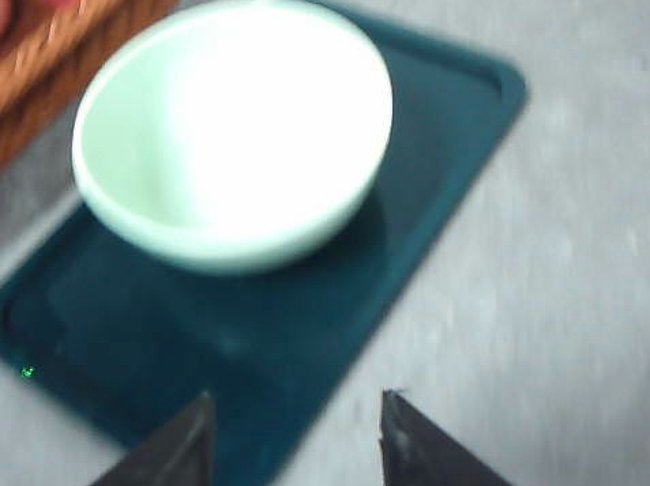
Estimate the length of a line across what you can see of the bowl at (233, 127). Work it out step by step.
Physical size ~ 12.9 cm
Edge pixels: (74, 136), (387, 136)
Size in pixels = 387 - 74 = 313 px
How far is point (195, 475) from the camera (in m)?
0.104
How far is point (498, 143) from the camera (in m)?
0.303
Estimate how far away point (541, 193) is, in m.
0.292
